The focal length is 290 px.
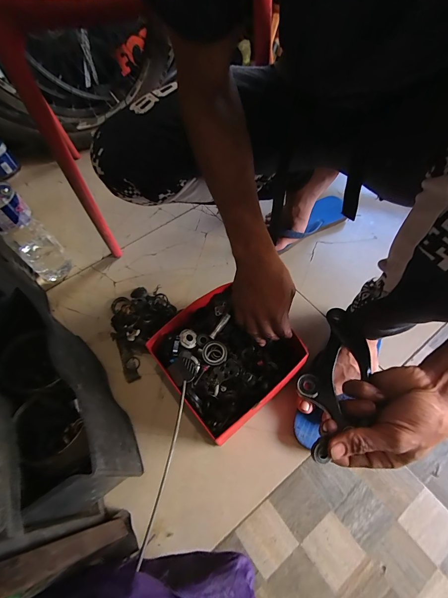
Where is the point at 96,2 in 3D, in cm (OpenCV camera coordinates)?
(-15.6, -36.5, 36.0)

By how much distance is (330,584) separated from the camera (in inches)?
15.47

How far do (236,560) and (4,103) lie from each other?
46.45 inches

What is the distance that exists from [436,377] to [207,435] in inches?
14.16

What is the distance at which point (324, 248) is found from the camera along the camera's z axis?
0.687m

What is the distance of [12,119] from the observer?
2.722ft

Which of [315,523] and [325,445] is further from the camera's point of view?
[315,523]

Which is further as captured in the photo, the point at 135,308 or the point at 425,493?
the point at 135,308

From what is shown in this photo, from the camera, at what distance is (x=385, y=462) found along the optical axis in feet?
0.949

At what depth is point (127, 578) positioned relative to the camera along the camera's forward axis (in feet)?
0.921

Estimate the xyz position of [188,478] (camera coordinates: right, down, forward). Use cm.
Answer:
(-5.7, 28.8, 46.9)

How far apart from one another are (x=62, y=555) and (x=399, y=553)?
0.433 metres

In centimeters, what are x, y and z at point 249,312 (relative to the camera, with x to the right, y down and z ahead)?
(3.9, 2.0, 44.2)

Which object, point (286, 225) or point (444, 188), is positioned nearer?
point (444, 188)

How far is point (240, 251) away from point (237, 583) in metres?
0.370

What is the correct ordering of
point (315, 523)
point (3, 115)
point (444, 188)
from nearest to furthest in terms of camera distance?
point (444, 188)
point (315, 523)
point (3, 115)

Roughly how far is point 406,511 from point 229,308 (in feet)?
1.348

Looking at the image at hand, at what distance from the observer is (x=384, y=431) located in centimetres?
26.6

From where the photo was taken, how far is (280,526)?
0.429 metres

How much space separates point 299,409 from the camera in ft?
1.572

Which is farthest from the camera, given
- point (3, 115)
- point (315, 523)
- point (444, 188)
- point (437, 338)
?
point (3, 115)

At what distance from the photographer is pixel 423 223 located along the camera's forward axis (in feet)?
0.812

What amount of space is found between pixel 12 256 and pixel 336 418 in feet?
2.254
